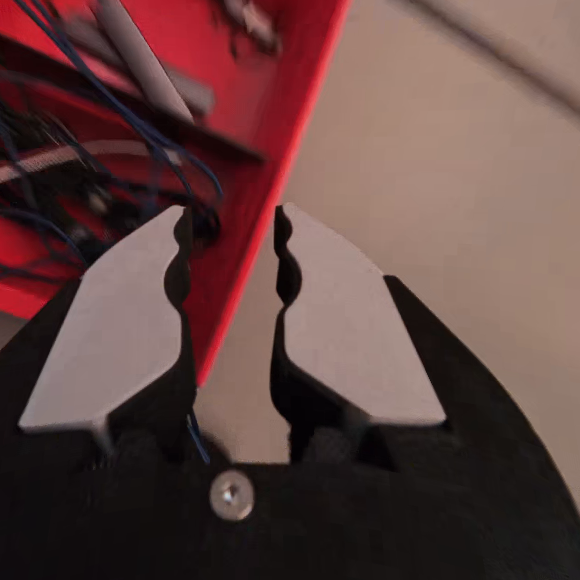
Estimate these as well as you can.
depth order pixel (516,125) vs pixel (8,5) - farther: pixel (516,125)
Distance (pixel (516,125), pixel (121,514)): 42.8 cm
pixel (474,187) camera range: 36.1 cm
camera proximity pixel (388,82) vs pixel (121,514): pixel (121,514)
